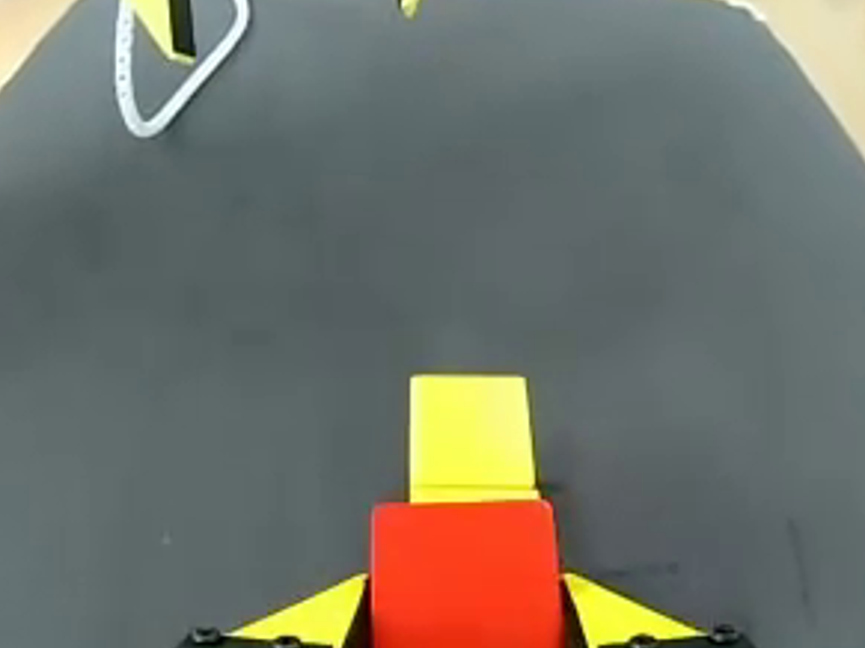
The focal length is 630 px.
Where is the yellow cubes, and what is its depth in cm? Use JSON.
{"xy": [474, 432], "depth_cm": 15.4}
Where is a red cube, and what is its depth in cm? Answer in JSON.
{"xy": [465, 590], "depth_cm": 9.8}
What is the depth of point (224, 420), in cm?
24.1
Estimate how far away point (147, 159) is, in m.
0.32
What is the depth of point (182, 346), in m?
0.26
